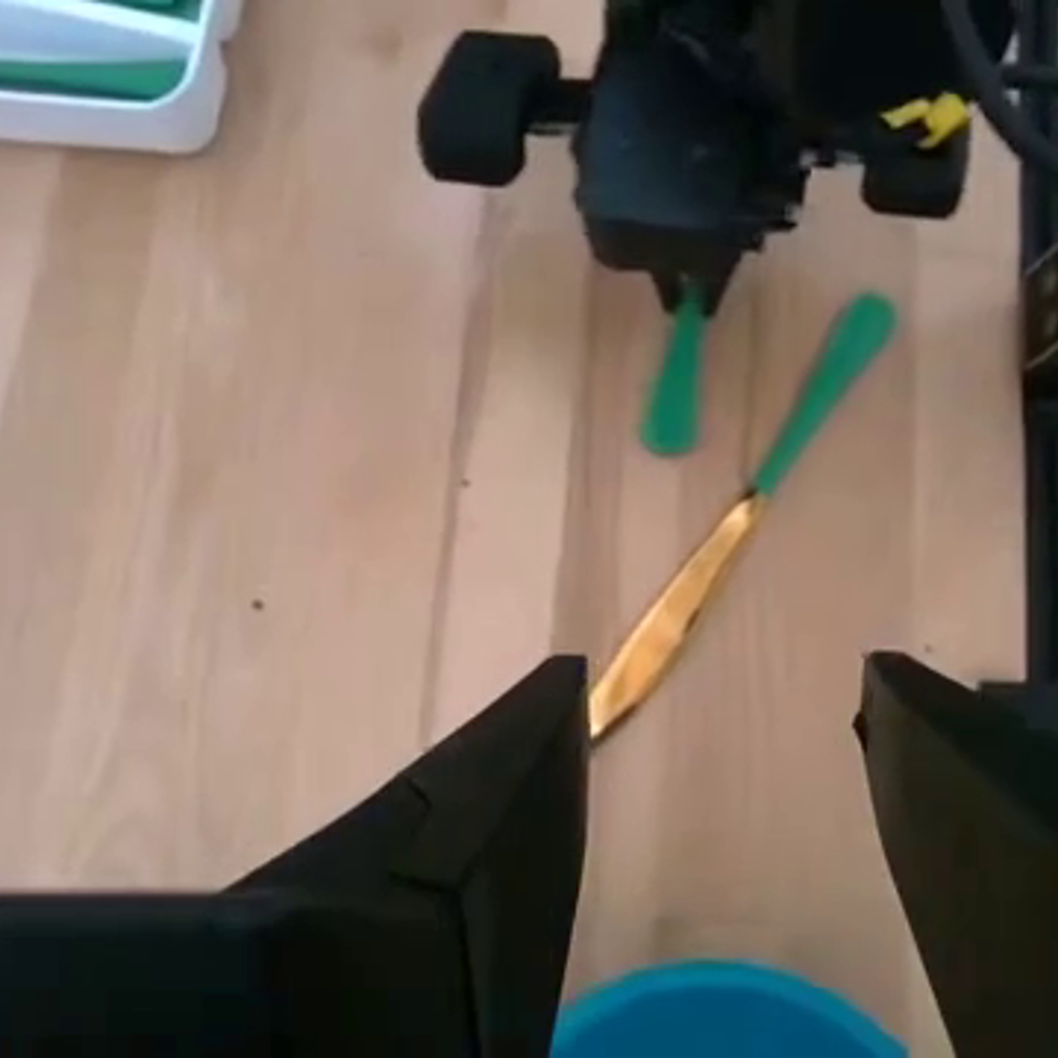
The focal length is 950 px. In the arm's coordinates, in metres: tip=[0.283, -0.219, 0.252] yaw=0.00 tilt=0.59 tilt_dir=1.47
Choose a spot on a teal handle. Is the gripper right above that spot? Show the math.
Teal handle: at (868, 321)
Going straight down, the gripper lands at: (615, 751)
Offset right in the image ~ 0.106 m
Offset up in the image ~ 0.176 m
Image right, in the arm's axes = (cos(yaw), sin(yaw)) = (cos(0.00), sin(0.00)) = (1.000, 0.000)
Image up, in the arm's axes = (-sin(yaw), cos(yaw)) = (0.000, 1.000)
Move = offset right * image right + offset up * image up = 0.106 * (1.000, 0.000) + 0.176 * (0.000, 1.000) = (0.106, 0.176) m
Target = tip + move = (0.283, -0.219) + (0.106, 0.176) = (0.389, -0.043) m
Length of the move = sqrt(0.106**2 + 0.176**2) = 0.205 m
Lined up (within 0.02 m)? 0.205 >= 0.02, so no
